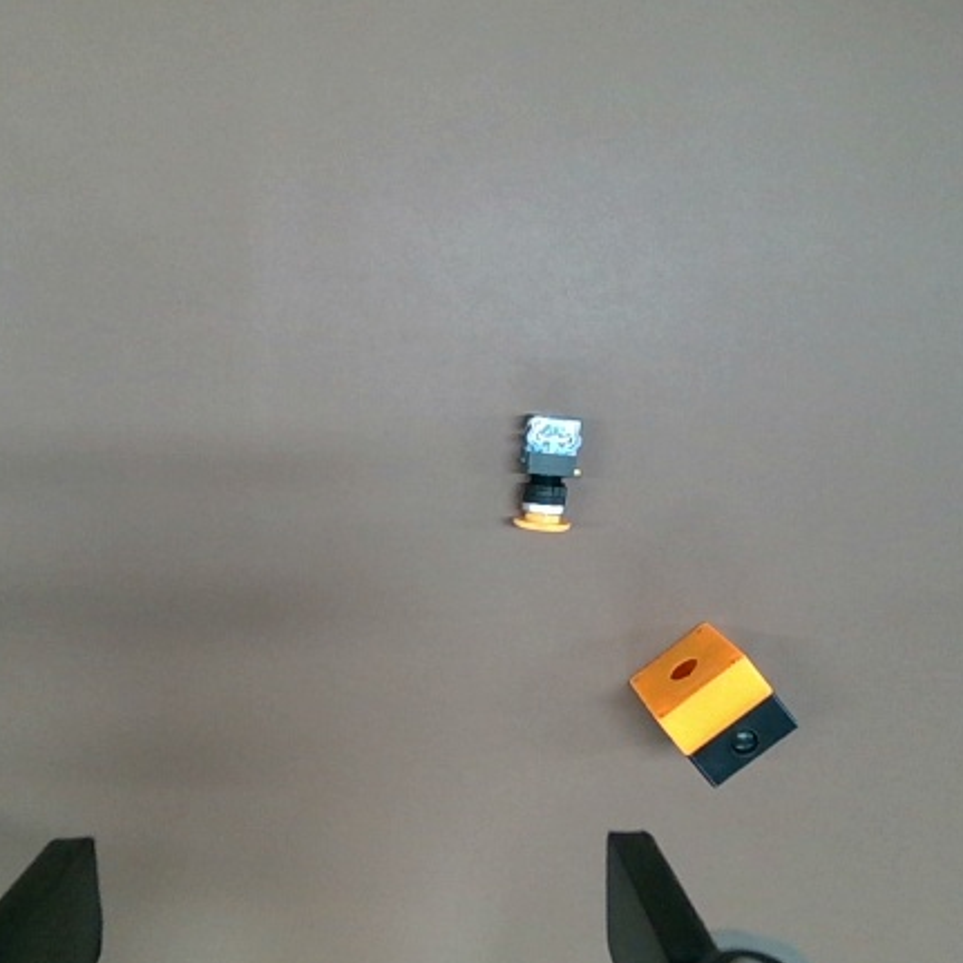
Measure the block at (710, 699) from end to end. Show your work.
Actual span ≈ 9.2 cm
Opposite edges: (670, 649), (755, 755)
Span in the image = √((755 − 670)² + (755 − 649)²) = 136 px
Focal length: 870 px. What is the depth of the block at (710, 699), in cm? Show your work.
Distance = focal length × actual span ÷ span in the image = 870 × 9.2 ÷ 136 = 58.9 cm
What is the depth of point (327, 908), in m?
0.678
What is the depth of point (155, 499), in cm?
60.4
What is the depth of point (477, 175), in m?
0.563
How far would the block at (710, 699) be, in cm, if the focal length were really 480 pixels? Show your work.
Distance = focal length × actual span ÷ span in the image = 480 × 9.2 ÷ 136 = 32.5 cm
